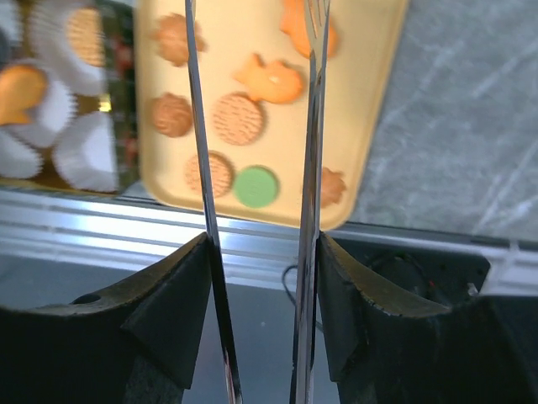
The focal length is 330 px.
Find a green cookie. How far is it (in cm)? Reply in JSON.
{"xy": [256, 186], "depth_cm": 33.8}
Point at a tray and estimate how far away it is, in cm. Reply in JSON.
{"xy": [357, 109], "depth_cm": 30.4}
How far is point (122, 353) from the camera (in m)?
0.064
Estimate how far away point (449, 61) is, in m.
0.284
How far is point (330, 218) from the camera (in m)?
0.348
